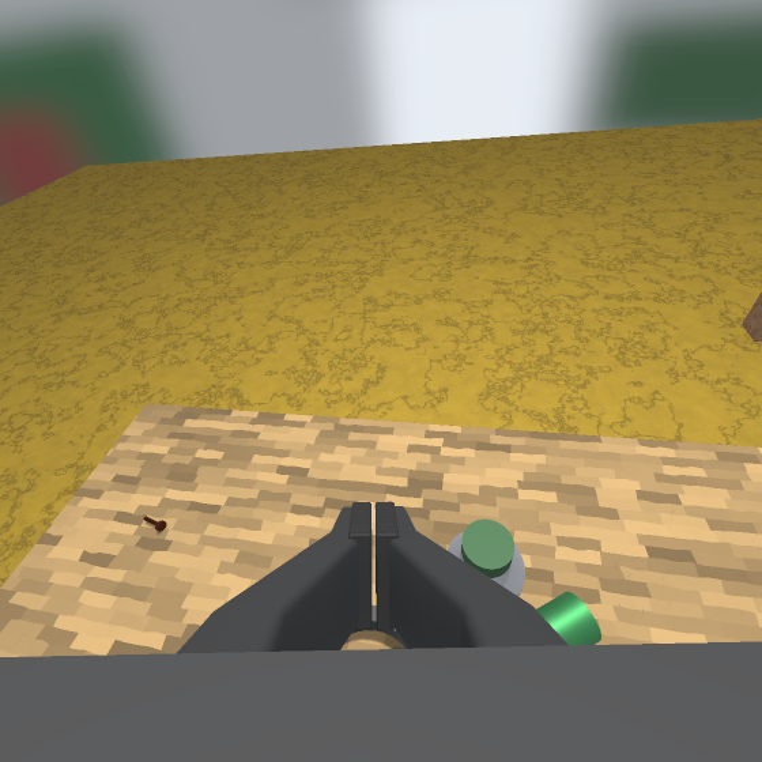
In the end effector frame, the vertical misalignment between the approach axis and the surface at x=64, y=618 is 16.2 centimeters down.
Compared with the jaws, the bolt is off to the left.
Along its own axes, the gripper should go toward the surface at x=564, y=619 by 12.4 centimeters to the right and 11.9 centimeters down.
To line the gripper up with the surface at x=64, y=618, it needs to move 25.1 centimeters to the left.
The distance from the fingertips to the surface at x=191, y=459 is 37.5 centimeters.
The distance between the lens and the bolt is 37.5 centimeters.
